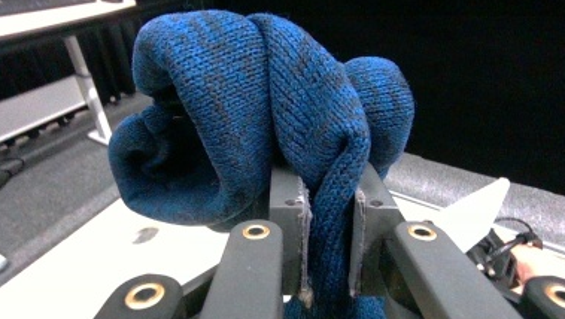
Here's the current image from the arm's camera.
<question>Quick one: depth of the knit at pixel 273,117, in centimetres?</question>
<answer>9.2</answer>
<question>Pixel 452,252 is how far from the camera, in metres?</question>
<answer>0.064</answer>
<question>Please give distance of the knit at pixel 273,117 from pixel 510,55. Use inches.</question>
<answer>52.9</answer>
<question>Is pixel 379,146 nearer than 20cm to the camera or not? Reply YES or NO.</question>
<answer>YES</answer>
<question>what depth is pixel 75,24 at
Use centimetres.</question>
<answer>109.5</answer>
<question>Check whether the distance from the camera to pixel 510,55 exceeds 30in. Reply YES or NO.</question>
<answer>YES</answer>
